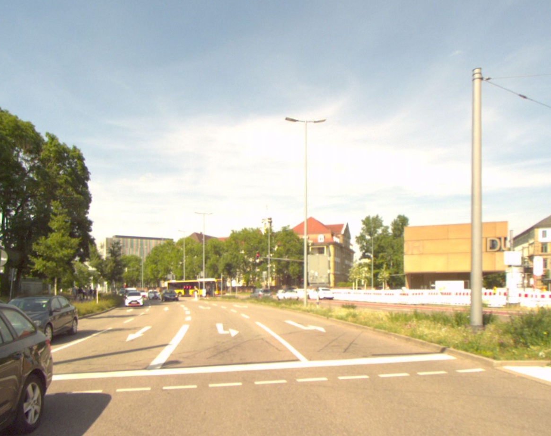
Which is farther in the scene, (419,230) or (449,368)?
(419,230)

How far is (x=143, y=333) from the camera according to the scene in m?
15.2

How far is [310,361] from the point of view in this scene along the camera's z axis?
891 centimetres

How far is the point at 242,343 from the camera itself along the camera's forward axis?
466 inches

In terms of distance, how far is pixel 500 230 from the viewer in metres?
43.9

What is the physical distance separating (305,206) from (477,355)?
20225 millimetres

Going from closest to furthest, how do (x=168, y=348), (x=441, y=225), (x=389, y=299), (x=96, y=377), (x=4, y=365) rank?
(x=4, y=365)
(x=96, y=377)
(x=168, y=348)
(x=389, y=299)
(x=441, y=225)

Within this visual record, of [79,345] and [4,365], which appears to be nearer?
[4,365]

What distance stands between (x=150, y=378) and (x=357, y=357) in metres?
4.64

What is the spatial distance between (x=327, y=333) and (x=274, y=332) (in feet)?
6.01

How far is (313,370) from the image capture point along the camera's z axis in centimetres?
798

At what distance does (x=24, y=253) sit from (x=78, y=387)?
125 feet

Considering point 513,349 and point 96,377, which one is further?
point 513,349

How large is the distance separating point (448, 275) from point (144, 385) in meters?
45.9

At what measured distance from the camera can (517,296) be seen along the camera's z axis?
26.6m

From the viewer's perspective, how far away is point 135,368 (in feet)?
27.5

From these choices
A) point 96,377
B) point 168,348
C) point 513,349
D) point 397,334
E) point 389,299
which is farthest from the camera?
point 389,299

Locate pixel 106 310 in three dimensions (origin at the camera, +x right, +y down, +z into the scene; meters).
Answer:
(-12.77, 6.84, 30.51)

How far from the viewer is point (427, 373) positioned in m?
7.74

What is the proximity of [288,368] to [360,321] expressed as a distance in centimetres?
939

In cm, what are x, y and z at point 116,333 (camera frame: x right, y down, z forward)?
(-608, 434, 1537)

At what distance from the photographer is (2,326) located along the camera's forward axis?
13.7 ft

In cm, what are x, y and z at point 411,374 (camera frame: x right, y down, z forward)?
(241, 280, 764)
